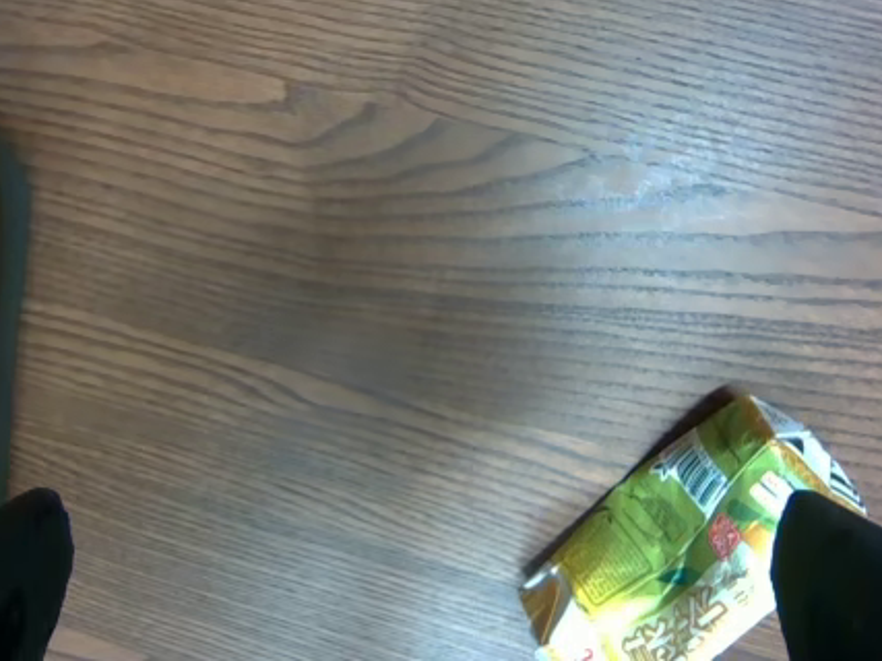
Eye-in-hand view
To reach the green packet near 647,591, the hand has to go right.
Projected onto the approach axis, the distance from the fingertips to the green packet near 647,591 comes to 10.9cm.
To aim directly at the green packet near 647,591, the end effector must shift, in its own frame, down.
